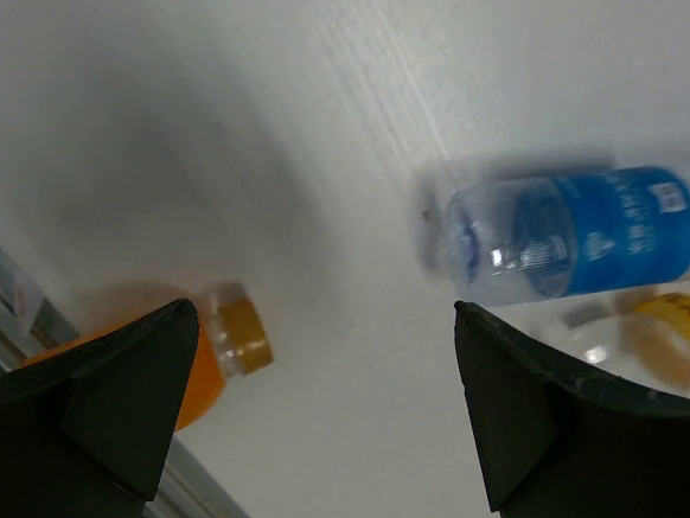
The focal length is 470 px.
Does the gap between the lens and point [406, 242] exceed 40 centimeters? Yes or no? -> no
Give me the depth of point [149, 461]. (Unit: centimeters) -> 11.4 centimeters or so.
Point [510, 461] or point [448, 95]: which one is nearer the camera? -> Point [510, 461] sits closer.
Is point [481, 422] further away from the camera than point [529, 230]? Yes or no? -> no
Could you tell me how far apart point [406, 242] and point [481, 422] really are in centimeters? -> approx 15.5 centimeters
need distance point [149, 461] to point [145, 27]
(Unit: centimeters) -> I'd say 18.8 centimeters.
